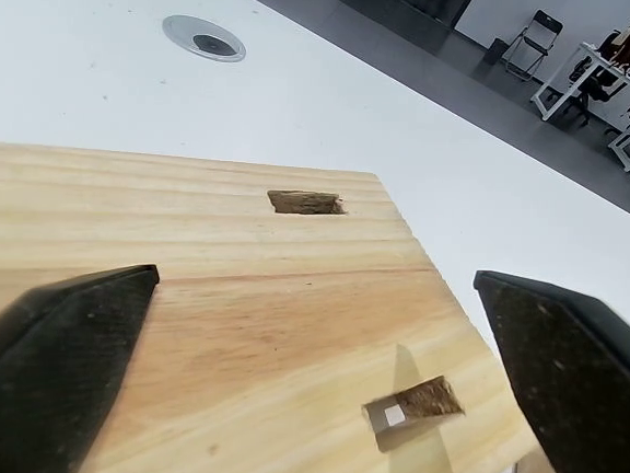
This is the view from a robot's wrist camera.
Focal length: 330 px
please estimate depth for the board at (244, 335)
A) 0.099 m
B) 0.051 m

A

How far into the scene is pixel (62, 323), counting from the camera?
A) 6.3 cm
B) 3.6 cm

A

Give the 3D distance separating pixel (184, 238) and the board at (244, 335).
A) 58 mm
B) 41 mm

B

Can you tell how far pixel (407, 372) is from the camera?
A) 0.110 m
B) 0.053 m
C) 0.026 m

A

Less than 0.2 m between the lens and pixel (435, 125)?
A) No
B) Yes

A

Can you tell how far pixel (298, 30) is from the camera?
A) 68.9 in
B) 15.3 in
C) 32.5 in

B

